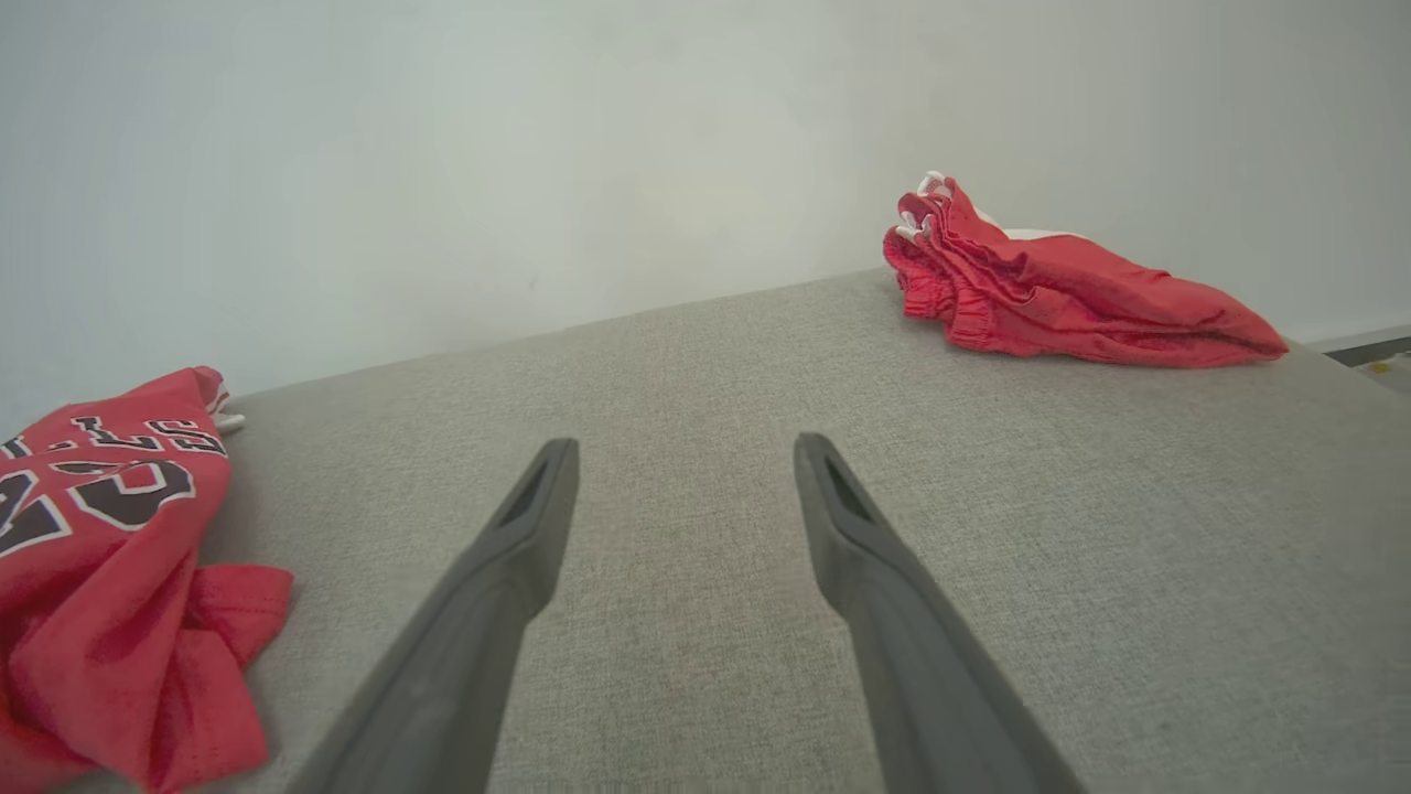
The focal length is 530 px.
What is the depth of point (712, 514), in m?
0.22
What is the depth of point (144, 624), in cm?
16.7
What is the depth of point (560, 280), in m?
0.55
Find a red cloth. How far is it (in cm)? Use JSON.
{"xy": [1026, 296], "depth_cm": 25.5}
